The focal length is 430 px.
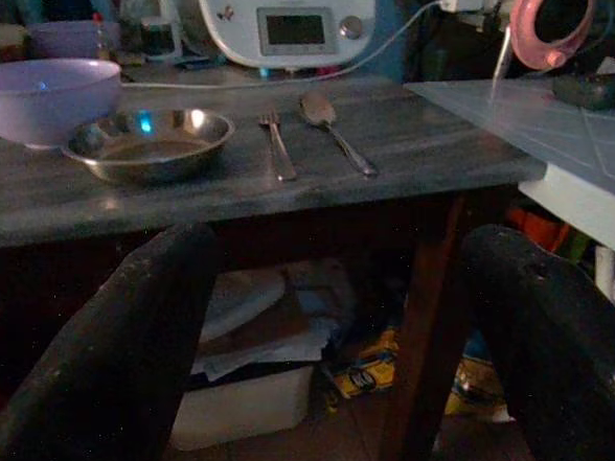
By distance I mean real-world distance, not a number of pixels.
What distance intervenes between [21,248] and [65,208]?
0.040 meters

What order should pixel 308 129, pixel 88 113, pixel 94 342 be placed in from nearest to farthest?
pixel 94 342 → pixel 88 113 → pixel 308 129

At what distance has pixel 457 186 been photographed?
0.378m

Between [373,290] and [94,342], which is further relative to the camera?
[373,290]

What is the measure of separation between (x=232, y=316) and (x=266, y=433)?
302mm

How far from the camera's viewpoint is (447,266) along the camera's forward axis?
0.466 meters

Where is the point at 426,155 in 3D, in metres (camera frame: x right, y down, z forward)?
(0.114, -0.072, 0.408)

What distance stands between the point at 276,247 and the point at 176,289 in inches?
11.37

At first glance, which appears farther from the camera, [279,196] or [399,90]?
[399,90]

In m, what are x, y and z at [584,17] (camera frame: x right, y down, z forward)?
(0.417, -0.322, 0.632)

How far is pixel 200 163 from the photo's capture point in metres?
0.344

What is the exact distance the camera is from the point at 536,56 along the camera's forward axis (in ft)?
2.156

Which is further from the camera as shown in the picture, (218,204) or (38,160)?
(38,160)

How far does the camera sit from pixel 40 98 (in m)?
0.345

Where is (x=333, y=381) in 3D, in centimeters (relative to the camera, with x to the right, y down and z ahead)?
(5.6, 33.1, 94.4)

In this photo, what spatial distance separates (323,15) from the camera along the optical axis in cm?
66.4

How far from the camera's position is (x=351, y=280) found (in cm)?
94.7

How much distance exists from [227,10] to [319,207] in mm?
446

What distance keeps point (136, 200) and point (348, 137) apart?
0.221 metres

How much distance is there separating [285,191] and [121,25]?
62.9 cm

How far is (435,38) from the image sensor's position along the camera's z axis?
86.6cm

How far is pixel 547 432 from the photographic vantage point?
0.220ft

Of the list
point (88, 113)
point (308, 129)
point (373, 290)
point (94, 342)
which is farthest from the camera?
point (373, 290)
